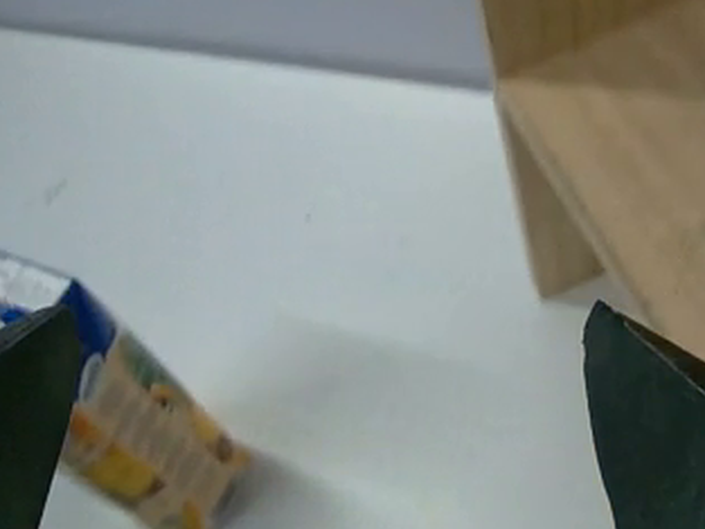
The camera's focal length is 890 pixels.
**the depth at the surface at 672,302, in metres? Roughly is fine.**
0.33 m

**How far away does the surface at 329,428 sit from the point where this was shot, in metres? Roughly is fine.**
0.58 m

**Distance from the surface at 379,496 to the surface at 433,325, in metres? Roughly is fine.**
0.12 m

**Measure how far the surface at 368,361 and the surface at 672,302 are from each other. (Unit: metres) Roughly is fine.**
0.29 m

